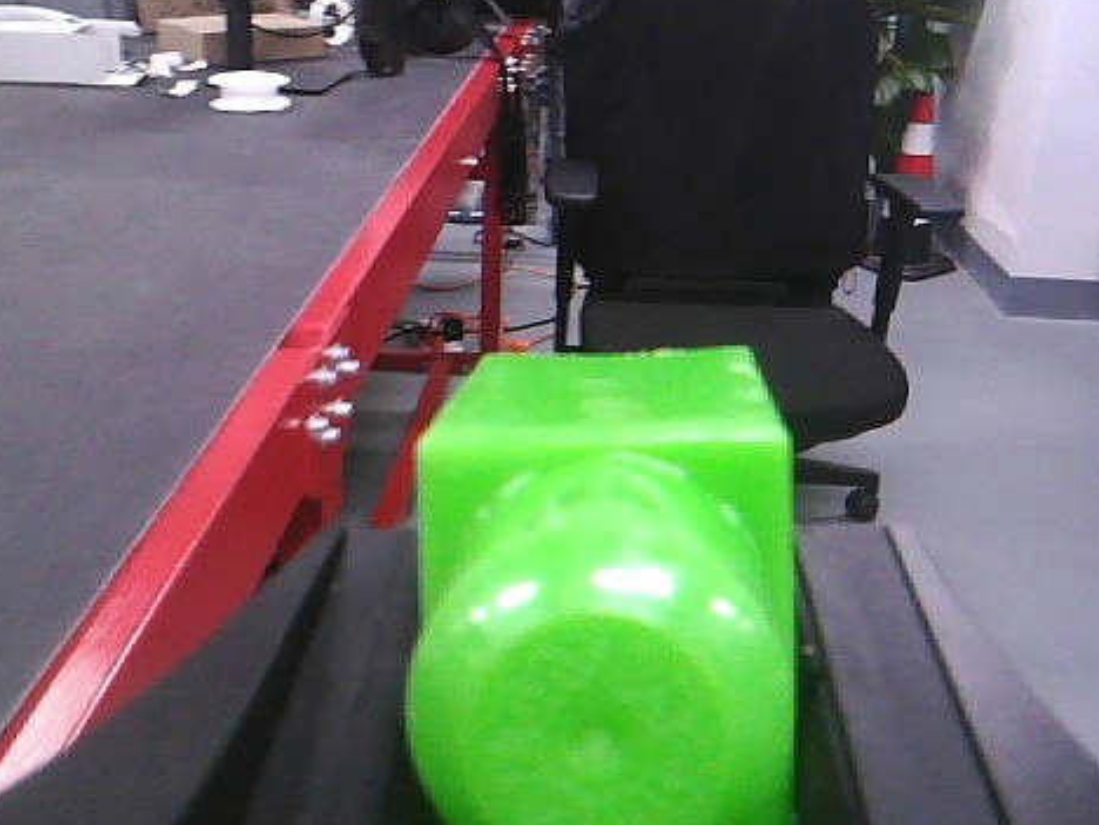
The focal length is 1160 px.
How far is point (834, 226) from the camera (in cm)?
248.2
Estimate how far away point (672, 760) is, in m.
0.082
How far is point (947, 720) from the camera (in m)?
0.082
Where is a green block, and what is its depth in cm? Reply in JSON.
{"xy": [604, 675], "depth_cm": 8.1}
